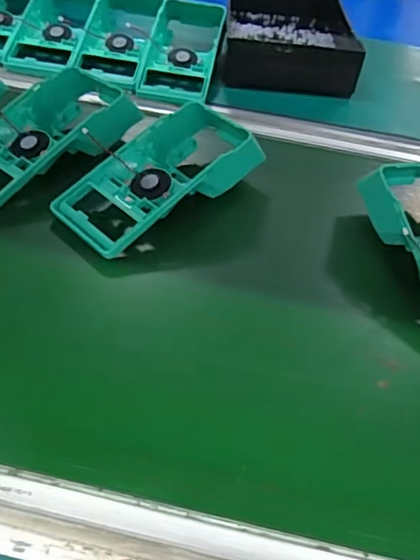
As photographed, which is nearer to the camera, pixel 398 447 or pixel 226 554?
pixel 226 554

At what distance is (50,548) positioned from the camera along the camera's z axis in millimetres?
256

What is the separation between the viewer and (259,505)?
818 mm

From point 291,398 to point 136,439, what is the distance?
262mm

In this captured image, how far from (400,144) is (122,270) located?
0.343 meters

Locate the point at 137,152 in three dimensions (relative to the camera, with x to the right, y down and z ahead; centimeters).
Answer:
(-6.4, -11.2, 46.0)

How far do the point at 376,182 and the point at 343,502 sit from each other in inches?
22.61

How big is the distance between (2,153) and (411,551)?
76.2cm

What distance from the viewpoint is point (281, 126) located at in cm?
56.8

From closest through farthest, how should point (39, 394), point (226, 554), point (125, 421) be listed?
point (226, 554), point (39, 394), point (125, 421)

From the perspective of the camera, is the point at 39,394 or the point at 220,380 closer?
the point at 39,394

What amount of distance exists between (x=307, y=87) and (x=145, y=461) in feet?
1.926

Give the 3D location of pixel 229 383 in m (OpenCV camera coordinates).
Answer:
(0.033, 0.173, 0.864)

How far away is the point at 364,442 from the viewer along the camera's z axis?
0.816m

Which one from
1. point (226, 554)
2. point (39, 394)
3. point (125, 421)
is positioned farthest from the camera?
point (125, 421)

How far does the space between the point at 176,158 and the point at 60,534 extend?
34.5cm

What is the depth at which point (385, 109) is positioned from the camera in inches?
25.72

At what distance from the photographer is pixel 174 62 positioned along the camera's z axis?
61.6 cm

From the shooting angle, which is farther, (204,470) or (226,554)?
(204,470)

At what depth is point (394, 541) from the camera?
0.765m

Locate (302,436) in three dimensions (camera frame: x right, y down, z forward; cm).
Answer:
(15.3, 25.8, 84.3)

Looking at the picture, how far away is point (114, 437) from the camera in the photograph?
31.21 inches

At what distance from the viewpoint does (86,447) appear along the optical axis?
30.25 inches
